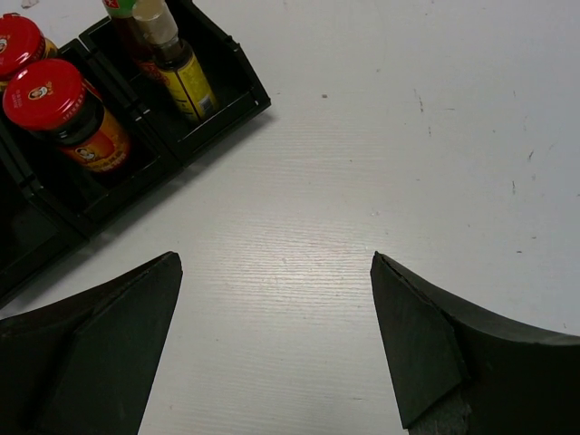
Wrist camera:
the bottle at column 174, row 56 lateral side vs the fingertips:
left
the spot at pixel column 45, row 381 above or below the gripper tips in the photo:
below
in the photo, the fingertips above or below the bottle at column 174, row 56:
below
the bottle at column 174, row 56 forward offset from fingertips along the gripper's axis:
23.4 cm
